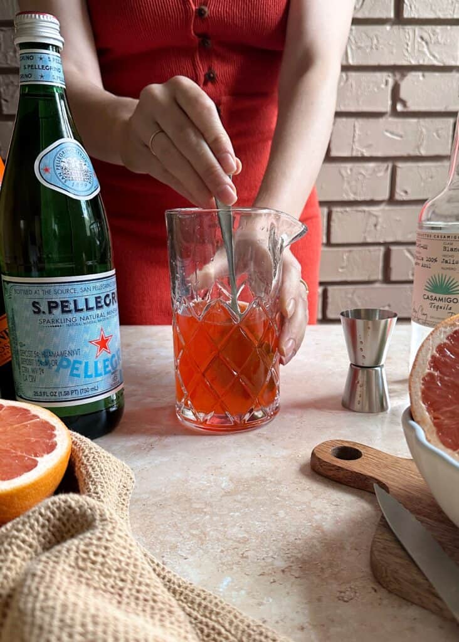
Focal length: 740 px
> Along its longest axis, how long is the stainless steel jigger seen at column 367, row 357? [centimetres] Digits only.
7.7
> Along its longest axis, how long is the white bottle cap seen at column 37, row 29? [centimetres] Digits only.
3.2
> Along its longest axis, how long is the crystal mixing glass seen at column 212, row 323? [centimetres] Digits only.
15.7
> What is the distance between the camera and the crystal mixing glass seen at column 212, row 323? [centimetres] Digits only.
51.4
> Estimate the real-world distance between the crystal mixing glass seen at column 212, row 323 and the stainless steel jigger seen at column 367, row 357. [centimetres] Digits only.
11.8
